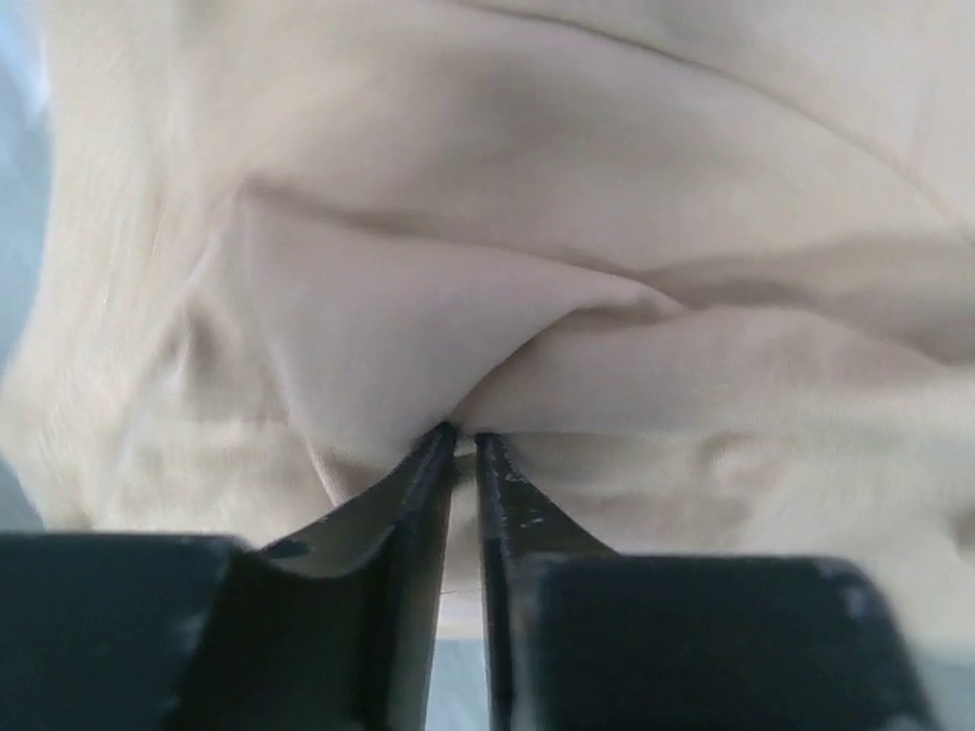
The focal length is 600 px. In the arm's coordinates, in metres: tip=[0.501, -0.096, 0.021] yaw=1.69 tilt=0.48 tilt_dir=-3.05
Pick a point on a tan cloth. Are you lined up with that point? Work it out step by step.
Tan cloth: pixel (651, 239)
Going straight down, the gripper lands at: (461, 440)
Offset right in the picture: about 0.042 m
Offset up in the picture: about 0.049 m
Picture right, in the arm's axes = (cos(yaw), sin(yaw)) = (cos(1.69), sin(1.69)) = (-0.119, 0.993)
Picture up, in the arm's axes = (-sin(yaw), cos(yaw)) = (-0.993, -0.119)
Move = offset right * picture right + offset up * picture up = 0.042 * (-0.119, 0.993) + 0.049 * (-0.993, -0.119) = (-0.054, 0.036) m
Target = tip + move = (0.501, -0.096) + (-0.054, 0.036) = (0.447, -0.060) m
Length of the move = sqrt((-0.054)^2 + 0.036^2) = 0.065 m
Lined up (within 0.02 m)? 0.065 >= 0.02, so no
